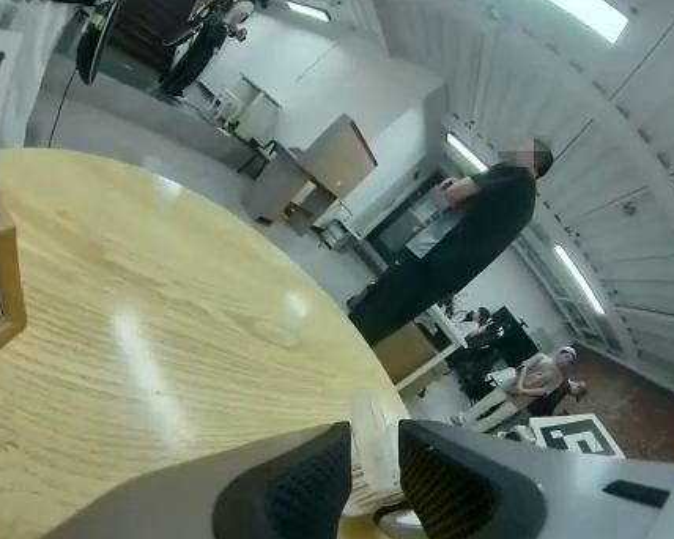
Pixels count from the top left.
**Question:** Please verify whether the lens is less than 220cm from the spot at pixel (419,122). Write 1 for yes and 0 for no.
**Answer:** 0

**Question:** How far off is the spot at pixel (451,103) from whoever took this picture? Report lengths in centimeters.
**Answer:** 312.8cm

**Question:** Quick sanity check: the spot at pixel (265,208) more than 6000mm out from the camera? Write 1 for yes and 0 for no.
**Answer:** 0

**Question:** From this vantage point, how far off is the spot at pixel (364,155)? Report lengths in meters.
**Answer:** 2.542m

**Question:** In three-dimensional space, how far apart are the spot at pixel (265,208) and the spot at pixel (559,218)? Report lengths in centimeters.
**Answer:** 391.7cm

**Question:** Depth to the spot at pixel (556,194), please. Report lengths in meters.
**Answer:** 2.388m

